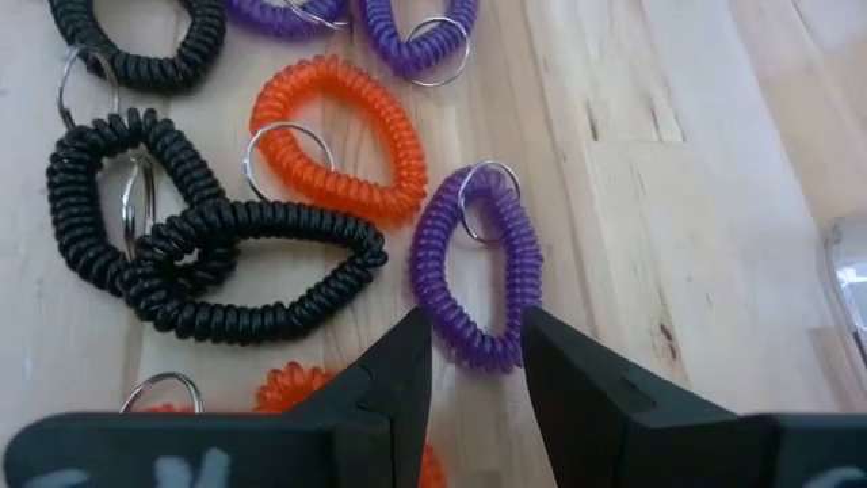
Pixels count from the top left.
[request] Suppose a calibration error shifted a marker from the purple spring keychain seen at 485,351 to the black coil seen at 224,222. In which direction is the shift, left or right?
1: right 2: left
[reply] 2
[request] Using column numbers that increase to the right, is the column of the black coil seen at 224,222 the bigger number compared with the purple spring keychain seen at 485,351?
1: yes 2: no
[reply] 2
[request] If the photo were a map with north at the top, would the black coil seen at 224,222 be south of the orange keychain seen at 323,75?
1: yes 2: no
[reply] 1
